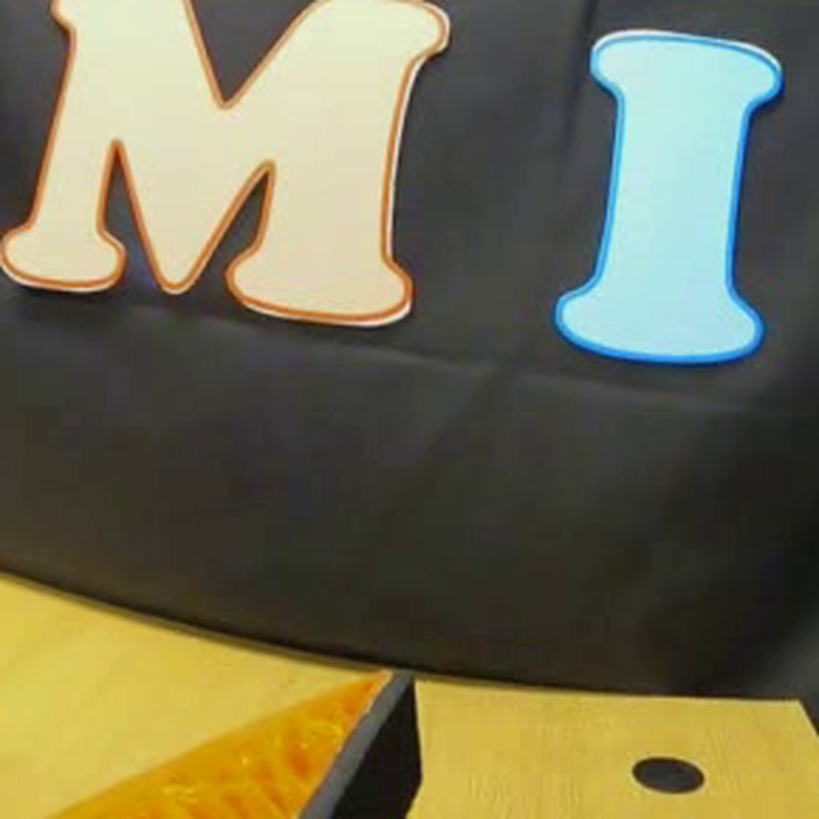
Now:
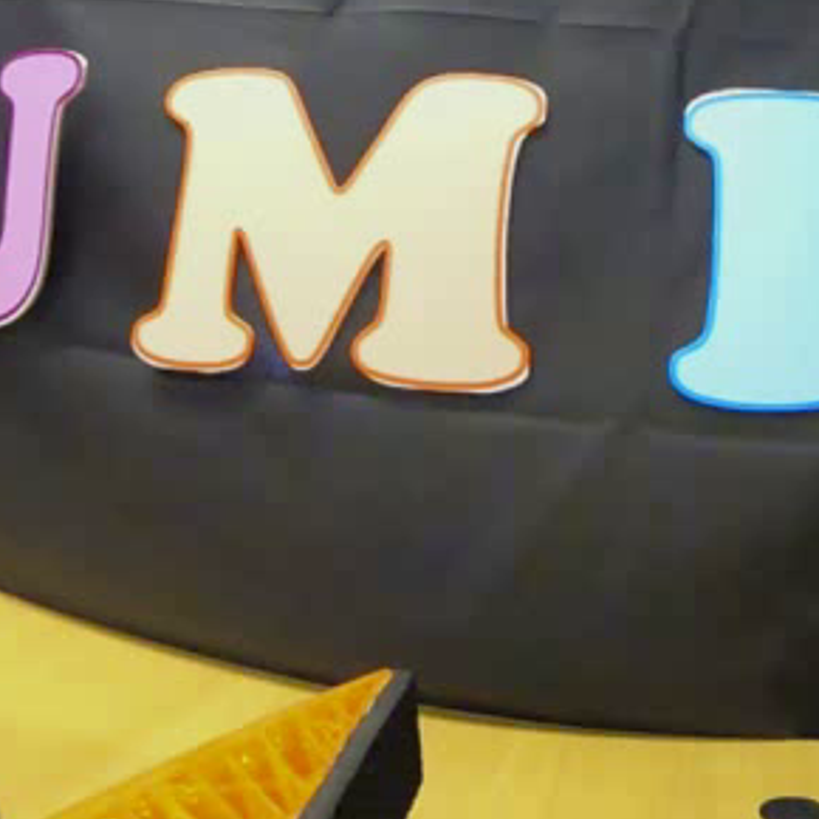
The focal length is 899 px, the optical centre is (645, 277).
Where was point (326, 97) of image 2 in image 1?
[219, 8]
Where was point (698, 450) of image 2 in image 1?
[579, 398]
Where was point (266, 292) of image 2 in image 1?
[142, 209]
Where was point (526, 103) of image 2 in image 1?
[429, 27]
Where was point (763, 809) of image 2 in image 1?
[637, 770]
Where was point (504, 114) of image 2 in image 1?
[404, 37]
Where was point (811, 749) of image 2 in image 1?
[681, 708]
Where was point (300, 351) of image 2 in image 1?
[173, 273]
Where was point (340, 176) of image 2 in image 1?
[227, 91]
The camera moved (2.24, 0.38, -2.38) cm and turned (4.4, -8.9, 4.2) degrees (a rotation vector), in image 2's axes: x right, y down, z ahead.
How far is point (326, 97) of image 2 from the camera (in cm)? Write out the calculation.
Match in image 1: (219, 8)
Lens distortion: too large to triangulate
Depth by eye ≈ 74.7 cm
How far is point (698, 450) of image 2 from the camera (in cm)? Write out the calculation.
Match in image 1: (579, 398)
Lens distortion: too large to triangulate
Depth by eye ≈ 72.6 cm
